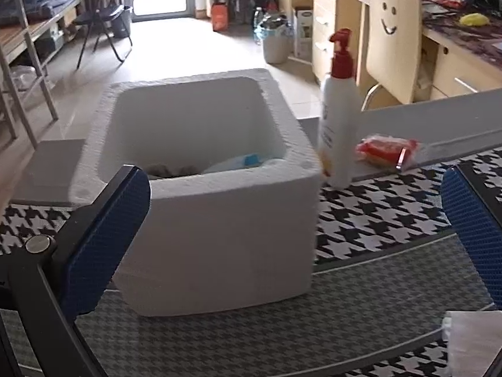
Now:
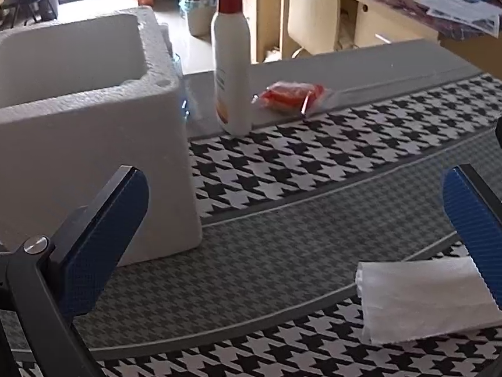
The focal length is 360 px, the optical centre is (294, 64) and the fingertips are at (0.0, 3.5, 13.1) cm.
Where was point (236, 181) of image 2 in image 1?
[338, 233]
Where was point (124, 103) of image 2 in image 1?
[273, 185]
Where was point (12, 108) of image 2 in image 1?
[156, 183]
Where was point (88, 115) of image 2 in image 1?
[236, 195]
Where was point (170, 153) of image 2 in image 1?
[303, 222]
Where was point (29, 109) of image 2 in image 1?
[177, 185]
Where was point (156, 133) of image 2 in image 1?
[294, 207]
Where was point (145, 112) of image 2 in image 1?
[290, 192]
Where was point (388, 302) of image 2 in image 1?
[469, 346]
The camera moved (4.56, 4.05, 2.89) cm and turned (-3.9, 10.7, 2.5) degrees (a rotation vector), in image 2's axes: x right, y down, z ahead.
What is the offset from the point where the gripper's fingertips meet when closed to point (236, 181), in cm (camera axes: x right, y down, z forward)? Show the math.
Match in image 1: (338, 233)
Lens distortion: too large to triangulate
Depth by eye ~ 34.9 cm
Right of the camera ~ -5.9 cm
Down from the camera ~ 11.9 cm
Offset = (right, down, depth) - fingertips = (-5.9, 11.9, 34.9) - (0.0, 3.5, 13.1) = (-5.9, 8.4, 21.8) cm
Between the fingers? no
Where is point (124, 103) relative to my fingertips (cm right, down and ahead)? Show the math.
Match in image 1: (273, 185)
Lens distortion: too large to triangulate
Depth by eye ~ 18.6 cm
Right of the camera ~ -9.5 cm
Down from the camera ~ 2.2 cm
Offset = (right, down, depth) - fingertips = (-9.5, 2.2, 18.6) - (0.0, 3.5, 13.1) = (-9.5, -1.3, 5.5) cm
Between the fingers? no
